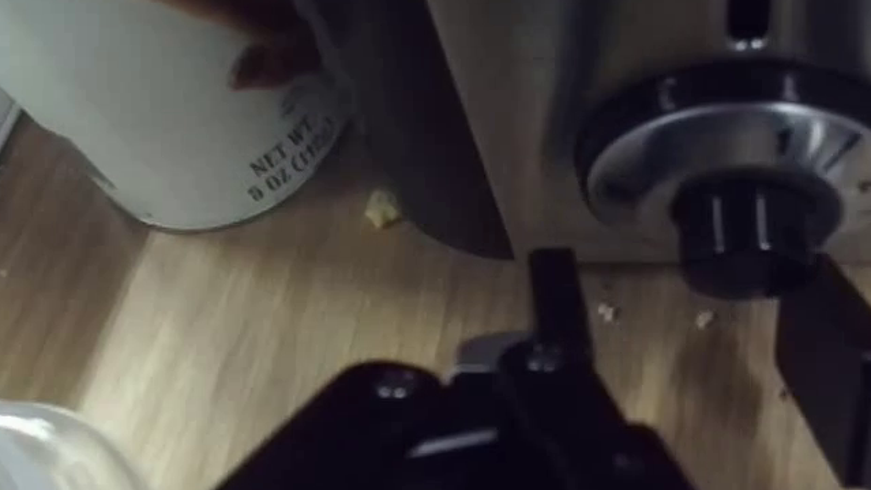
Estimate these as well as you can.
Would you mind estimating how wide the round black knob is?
Roughly 2.4 cm.
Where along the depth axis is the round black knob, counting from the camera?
The camera is 14.2 cm from the round black knob.
